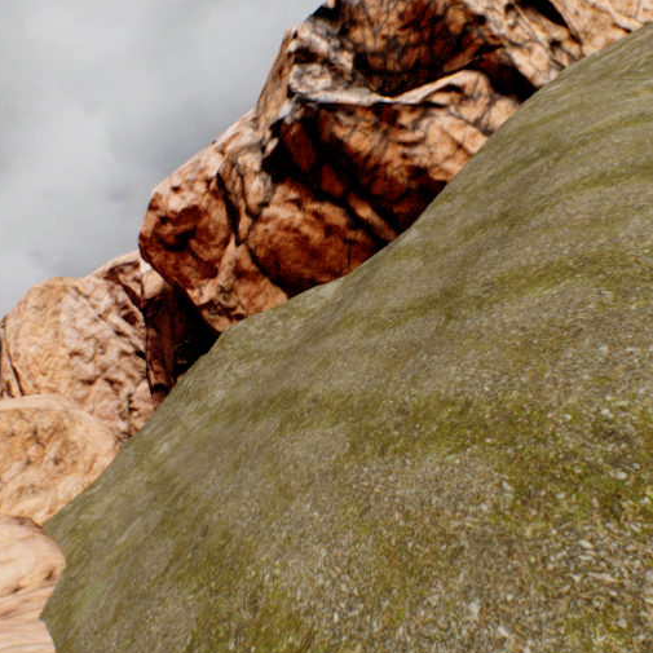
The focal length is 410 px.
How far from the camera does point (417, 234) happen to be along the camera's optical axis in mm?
14007

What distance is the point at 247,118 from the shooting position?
2754cm

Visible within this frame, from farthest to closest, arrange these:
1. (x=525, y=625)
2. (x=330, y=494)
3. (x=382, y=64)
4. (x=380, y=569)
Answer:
(x=382, y=64) → (x=330, y=494) → (x=380, y=569) → (x=525, y=625)

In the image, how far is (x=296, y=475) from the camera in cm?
685

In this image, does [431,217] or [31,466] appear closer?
[431,217]

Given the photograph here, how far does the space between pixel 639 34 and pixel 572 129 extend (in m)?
9.10

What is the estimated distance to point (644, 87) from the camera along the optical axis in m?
11.7

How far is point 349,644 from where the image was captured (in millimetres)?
3615

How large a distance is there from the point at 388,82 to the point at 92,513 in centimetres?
2435

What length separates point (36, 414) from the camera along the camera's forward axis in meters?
24.4

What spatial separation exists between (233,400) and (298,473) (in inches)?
430

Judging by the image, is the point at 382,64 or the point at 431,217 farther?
the point at 382,64

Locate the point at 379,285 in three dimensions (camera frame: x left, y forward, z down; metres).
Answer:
(-1.67, 12.78, -1.30)

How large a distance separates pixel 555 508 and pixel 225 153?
2748 centimetres

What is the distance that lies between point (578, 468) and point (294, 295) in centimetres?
2086

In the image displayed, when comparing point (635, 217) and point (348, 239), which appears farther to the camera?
point (348, 239)

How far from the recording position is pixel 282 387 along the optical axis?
11621mm

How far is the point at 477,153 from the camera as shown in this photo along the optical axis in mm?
16321

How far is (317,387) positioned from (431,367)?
3491 mm

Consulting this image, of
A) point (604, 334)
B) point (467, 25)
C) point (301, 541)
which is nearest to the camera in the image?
point (604, 334)

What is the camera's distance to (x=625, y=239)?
19.9 feet

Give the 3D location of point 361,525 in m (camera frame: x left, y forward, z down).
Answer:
(-0.41, 4.82, 2.29)

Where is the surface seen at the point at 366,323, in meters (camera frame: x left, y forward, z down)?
(-1.09, 11.04, -0.08)
